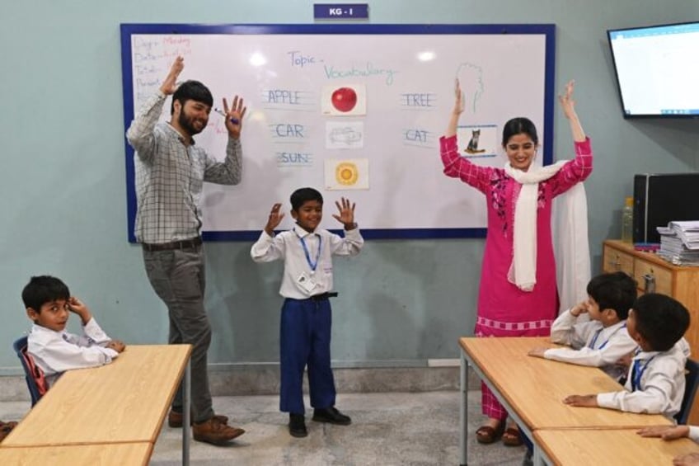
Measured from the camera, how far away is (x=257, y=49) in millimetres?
3791

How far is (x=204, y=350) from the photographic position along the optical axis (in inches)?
133

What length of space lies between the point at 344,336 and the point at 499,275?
112cm

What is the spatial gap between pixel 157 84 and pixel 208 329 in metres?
1.37

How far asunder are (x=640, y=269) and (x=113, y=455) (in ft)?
8.91

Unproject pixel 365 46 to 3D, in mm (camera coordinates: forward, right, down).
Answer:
(3826, 88, -1025)

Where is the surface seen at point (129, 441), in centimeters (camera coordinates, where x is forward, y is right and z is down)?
(188, -59, 56)

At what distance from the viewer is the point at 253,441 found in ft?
11.2

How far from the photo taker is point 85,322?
107 inches

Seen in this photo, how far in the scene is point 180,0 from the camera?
12.3ft

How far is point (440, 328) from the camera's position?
4.06 meters

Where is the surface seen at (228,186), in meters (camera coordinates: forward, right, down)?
(3.87, -0.67, -0.26)

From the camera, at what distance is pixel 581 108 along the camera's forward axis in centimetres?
396

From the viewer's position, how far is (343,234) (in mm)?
3910

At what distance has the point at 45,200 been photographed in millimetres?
3848

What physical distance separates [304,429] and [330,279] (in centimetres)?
76

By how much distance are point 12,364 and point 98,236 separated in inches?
34.9

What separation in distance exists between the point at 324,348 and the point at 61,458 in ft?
6.10
